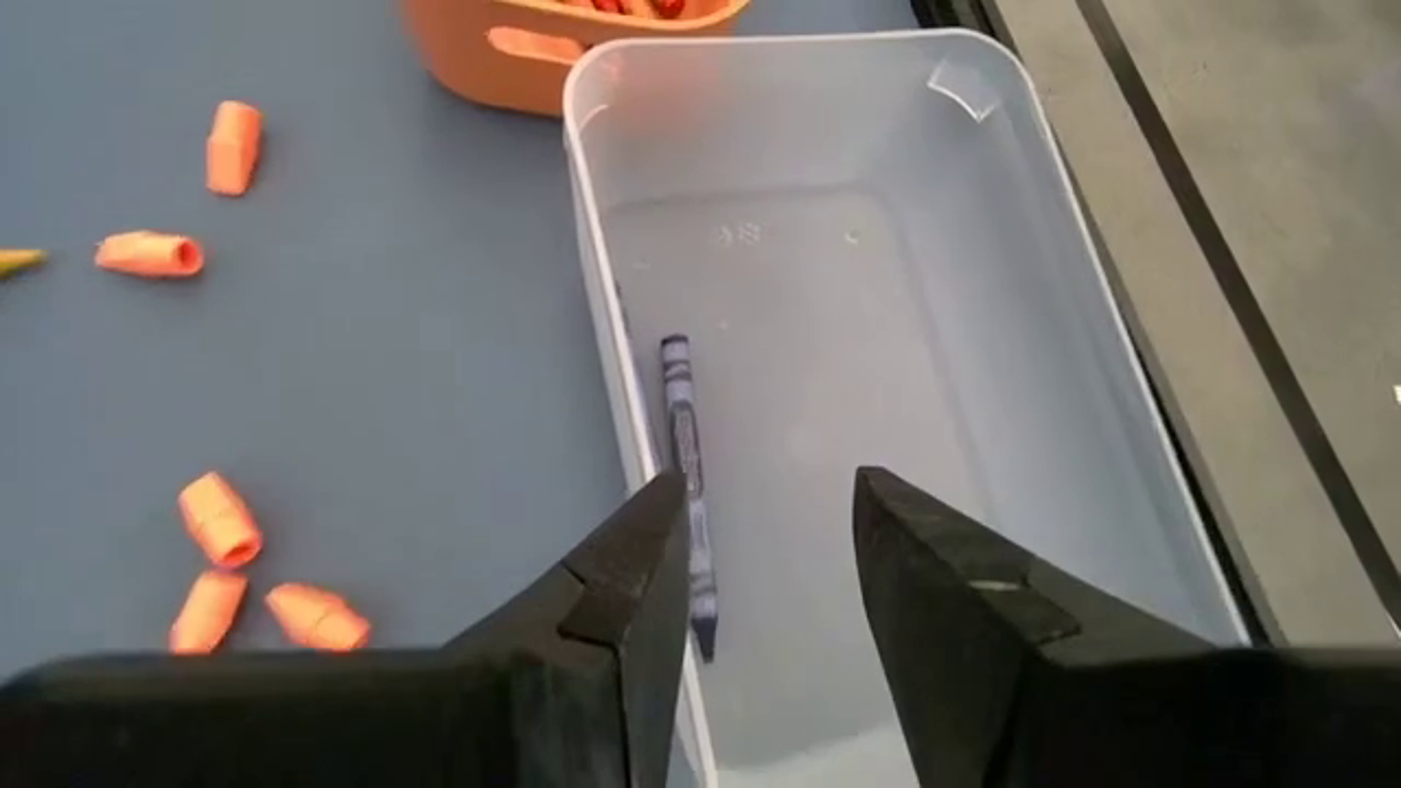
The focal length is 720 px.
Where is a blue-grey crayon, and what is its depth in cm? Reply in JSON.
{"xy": [679, 384], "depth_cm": 20.8}
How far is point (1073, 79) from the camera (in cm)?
144.9
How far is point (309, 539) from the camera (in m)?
0.182
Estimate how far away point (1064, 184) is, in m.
0.182
